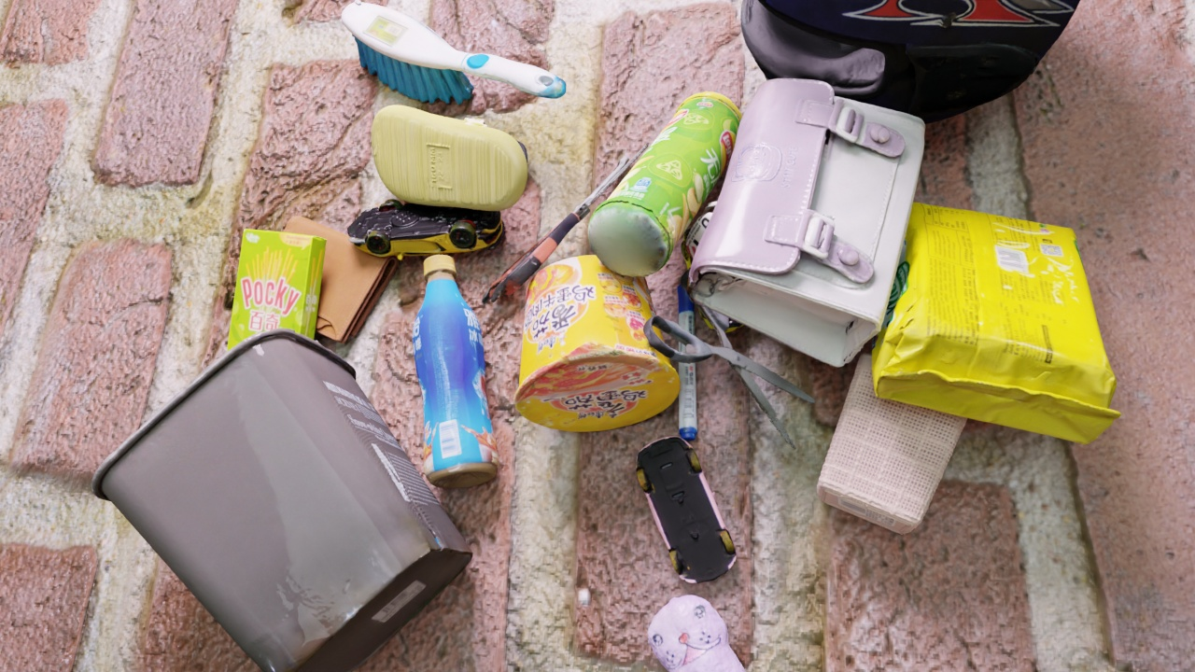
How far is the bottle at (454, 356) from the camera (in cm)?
78.5
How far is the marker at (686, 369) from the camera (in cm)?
76.6
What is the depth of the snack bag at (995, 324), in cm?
65.6
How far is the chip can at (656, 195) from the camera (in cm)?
74.6
